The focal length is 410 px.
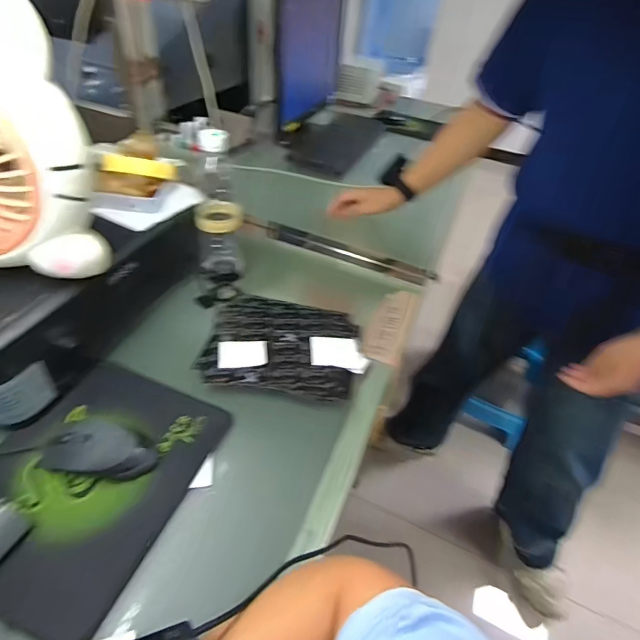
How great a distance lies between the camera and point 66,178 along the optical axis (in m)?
0.375

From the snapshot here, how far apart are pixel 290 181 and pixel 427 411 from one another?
2.616ft

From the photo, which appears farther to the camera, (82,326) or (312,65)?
(312,65)

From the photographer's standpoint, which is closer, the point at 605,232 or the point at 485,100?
the point at 605,232

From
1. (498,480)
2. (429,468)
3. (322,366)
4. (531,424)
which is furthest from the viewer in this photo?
(429,468)

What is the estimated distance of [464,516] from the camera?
47.59 inches

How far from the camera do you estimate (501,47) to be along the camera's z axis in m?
0.616

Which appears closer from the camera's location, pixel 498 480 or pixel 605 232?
pixel 605 232

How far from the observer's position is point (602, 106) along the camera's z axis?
1.791 ft

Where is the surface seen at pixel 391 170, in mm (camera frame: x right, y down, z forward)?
(143, -299, 827)

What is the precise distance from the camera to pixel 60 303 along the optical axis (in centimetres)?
43.7

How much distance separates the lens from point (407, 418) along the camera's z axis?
1316 mm

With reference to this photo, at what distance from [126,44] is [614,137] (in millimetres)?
729

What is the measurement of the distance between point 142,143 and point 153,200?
96 mm

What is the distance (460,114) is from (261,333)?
50.1cm

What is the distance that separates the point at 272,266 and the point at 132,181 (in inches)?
11.71

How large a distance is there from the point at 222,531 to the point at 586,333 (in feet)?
1.875

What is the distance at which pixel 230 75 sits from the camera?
148.9cm

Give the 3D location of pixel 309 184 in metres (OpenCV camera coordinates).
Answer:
(-0.027, -0.334, 1.013)

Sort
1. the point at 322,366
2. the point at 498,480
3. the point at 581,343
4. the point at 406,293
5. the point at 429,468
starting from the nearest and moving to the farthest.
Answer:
the point at 322,366, the point at 581,343, the point at 406,293, the point at 498,480, the point at 429,468

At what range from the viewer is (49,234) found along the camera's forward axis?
0.400m

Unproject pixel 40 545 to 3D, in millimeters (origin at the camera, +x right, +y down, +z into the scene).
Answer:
(-250, 202, 370)

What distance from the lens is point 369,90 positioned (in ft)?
4.820
